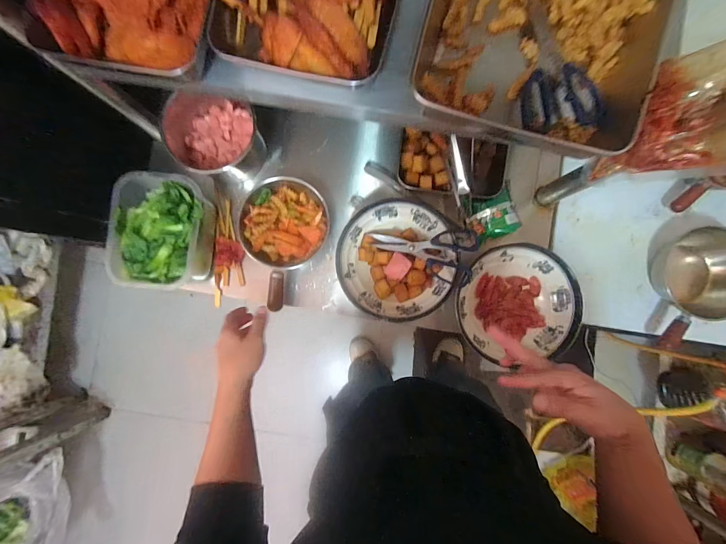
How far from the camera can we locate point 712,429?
3.345 feet

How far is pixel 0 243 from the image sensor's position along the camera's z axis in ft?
3.694

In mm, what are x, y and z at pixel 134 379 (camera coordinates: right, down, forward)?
(-1035, 488, 1485)

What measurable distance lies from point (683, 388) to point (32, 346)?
225.0 centimetres

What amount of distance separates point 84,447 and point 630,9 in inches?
78.22

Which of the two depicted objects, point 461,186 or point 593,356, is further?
point 593,356

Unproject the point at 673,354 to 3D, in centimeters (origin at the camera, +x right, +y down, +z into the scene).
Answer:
(114.4, 30.3, 121.1)

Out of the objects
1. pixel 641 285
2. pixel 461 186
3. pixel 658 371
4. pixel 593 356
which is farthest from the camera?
pixel 593 356

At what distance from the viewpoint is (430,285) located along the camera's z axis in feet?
1.948

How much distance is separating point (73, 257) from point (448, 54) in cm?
153.2

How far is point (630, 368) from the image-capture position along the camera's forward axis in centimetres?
130.3

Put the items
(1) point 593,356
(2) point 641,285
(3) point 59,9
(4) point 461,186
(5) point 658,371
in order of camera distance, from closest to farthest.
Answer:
(3) point 59,9
(4) point 461,186
(2) point 641,285
(5) point 658,371
(1) point 593,356

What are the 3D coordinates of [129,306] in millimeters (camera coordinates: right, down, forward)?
(-1030, 153, 1448)

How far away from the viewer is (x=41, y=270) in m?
1.177

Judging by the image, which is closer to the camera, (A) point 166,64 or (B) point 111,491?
(A) point 166,64

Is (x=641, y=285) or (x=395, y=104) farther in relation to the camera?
(x=641, y=285)

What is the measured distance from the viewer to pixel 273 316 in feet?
4.549

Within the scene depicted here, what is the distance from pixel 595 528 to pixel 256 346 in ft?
1.550

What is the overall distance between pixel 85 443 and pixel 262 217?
1.421 m

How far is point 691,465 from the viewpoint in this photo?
1.094m

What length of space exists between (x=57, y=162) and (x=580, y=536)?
1.050 m

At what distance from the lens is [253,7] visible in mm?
368

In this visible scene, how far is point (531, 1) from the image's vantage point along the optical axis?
1.287 ft
